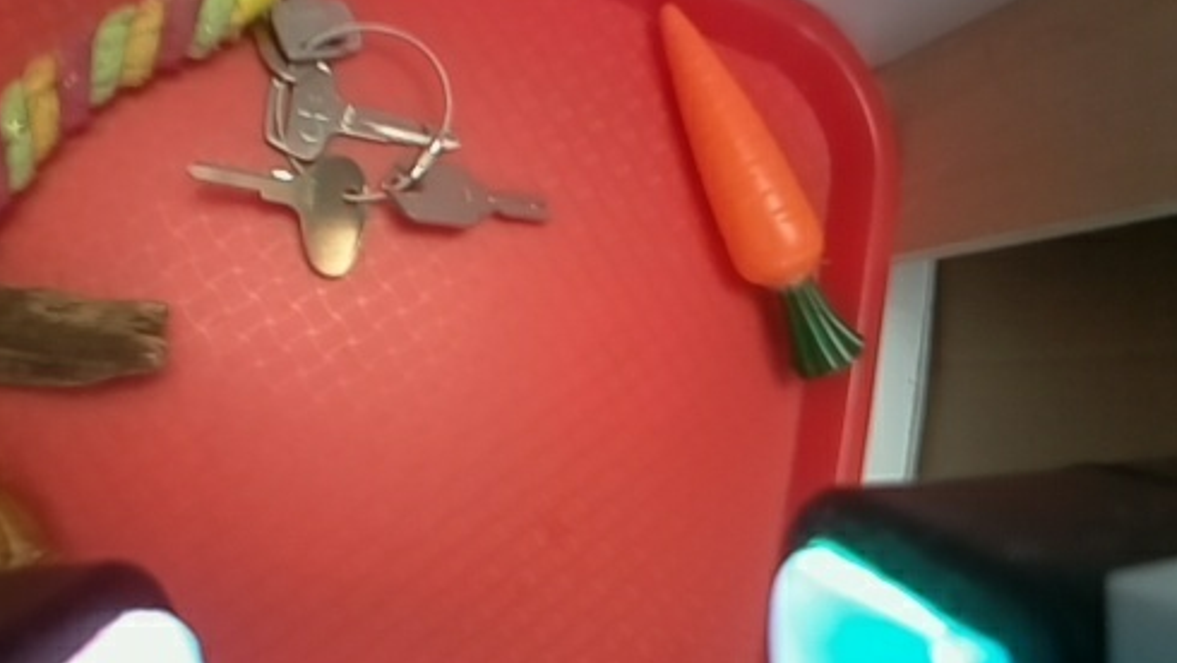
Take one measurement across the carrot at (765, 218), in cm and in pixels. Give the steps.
Actual size ~ 12.8 cm
Opposite edges: (674, 5), (831, 371)
Size in the image = sqrt((831 - 674)**2 + (371 - 5)**2) = 398 px
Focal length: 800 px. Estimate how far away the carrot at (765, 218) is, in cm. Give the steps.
Distance = focal length * actual size / size in the image = 800 * 12.8 / 398 = 25.7 cm
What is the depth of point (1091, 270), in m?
0.244
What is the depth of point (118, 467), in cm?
20.0
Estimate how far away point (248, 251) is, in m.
0.215
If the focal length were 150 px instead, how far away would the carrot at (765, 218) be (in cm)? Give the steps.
Distance = focal length * actual size / size in the image = 150 * 12.8 / 398 = 4.8 cm
